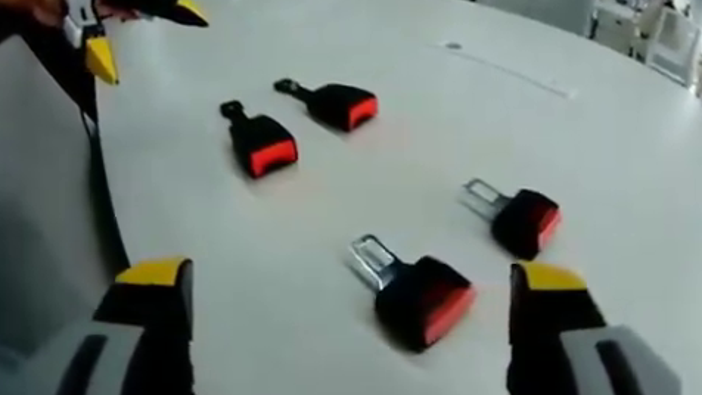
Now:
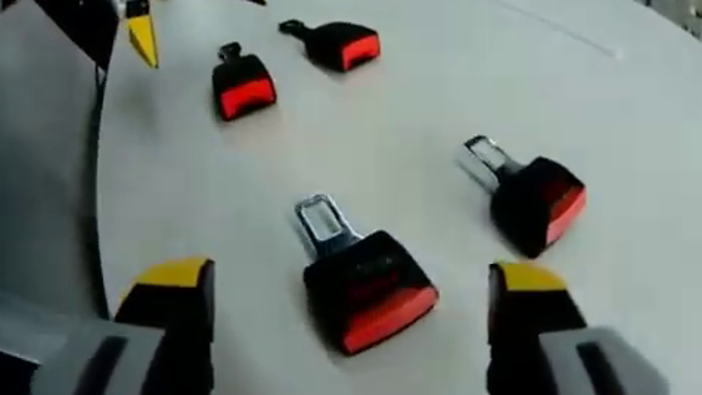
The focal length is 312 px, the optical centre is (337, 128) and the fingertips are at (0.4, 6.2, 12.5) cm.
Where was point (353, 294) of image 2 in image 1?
[422, 301]
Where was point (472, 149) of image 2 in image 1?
[470, 189]
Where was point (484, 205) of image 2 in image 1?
[485, 230]
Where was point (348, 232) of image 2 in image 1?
[398, 260]
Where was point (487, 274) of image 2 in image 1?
[508, 275]
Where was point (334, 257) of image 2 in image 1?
[399, 279]
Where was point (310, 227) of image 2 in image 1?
[365, 260]
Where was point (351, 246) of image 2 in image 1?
[409, 270]
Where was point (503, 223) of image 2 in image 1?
[503, 241]
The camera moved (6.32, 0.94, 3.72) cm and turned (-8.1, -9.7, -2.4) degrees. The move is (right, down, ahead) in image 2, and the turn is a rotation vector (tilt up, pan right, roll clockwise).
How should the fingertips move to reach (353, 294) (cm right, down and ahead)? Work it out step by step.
In image 1: (422, 301)
Lens distortion: too large to triangulate
Estimated depth ≈ 11.4 cm
Right of the camera ≈ 0.7 cm
Down from the camera ≈ 6.7 cm
Offset = (right, down, depth) - fingertips = (0.7, 6.7, 11.4) - (0.4, 6.2, 12.5) = (0.3, 0.5, -1.1) cm
Would closing now pinch that exact spot? yes
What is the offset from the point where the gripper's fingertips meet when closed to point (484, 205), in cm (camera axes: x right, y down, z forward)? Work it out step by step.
In image 1: (485, 230)
Lens distortion: too large to triangulate
Estimated depth ≈ 17.4 cm
Right of the camera ≈ 9.1 cm
Down from the camera ≈ 4.8 cm
Offset = (right, down, depth) - fingertips = (9.1, 4.8, 17.4) - (0.4, 6.2, 12.5) = (8.7, -1.4, 4.9) cm
Would closing now pinch that exact spot? no
